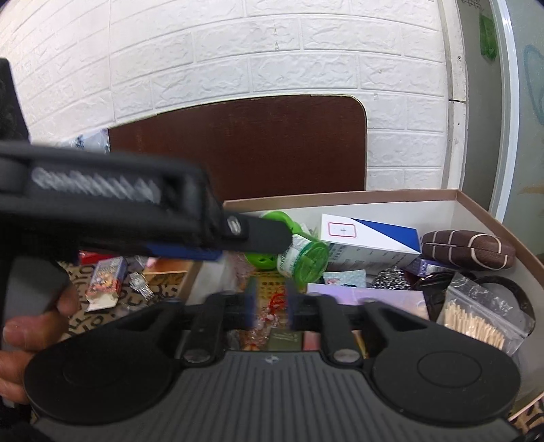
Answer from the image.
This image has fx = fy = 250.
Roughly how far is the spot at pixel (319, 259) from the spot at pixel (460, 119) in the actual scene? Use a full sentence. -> Measured in 3D, the distance from the spot at pixel (319, 259) to the spot at pixel (460, 119) is 44.8 centimetres.
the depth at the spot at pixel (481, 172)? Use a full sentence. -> From the viewpoint of this photo, the spot at pixel (481, 172) is 43.2 centimetres away.
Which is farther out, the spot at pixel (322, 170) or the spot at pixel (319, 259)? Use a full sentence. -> From the camera's viewpoint, the farther of the spot at pixel (322, 170) and the spot at pixel (319, 259) is the spot at pixel (322, 170).
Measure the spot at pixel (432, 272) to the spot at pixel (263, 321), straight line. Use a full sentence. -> The distance of the spot at pixel (432, 272) from the spot at pixel (263, 321) is about 17.6 centimetres.
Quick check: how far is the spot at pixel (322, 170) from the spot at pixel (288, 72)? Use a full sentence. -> The Euclidean distance from the spot at pixel (322, 170) to the spot at pixel (288, 72) measures 18.9 centimetres.
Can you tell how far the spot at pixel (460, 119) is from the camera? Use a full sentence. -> The camera depth at the spot at pixel (460, 119) is 38.1 centimetres.
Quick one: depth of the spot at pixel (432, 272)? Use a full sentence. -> The distance between the lens and the spot at pixel (432, 272) is 21.8 centimetres.
